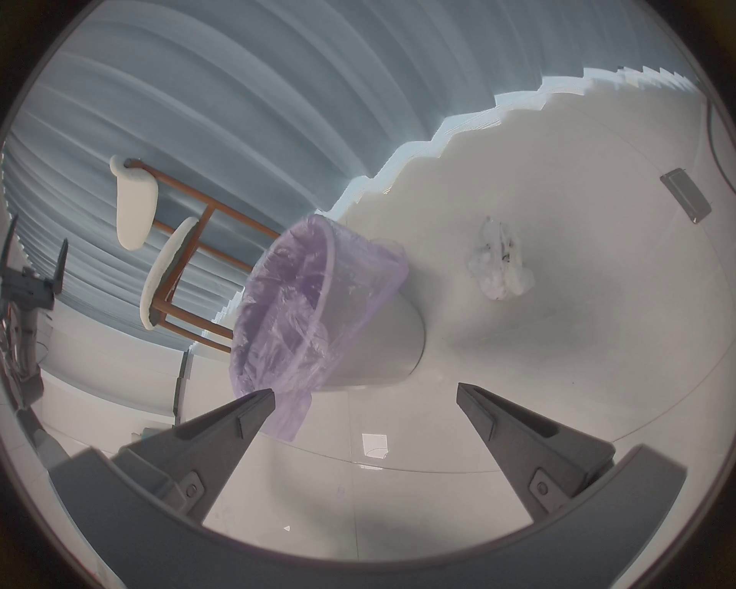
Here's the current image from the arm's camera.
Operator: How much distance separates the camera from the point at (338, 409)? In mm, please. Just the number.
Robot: 394
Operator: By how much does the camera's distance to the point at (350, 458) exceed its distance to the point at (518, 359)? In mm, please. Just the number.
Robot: 100
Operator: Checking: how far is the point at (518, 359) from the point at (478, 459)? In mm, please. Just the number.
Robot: 155
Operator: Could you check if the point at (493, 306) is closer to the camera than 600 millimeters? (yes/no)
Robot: yes
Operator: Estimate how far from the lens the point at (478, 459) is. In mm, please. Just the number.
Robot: 209
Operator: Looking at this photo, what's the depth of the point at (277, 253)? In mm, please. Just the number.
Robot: 292
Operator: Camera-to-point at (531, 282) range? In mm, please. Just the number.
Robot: 238
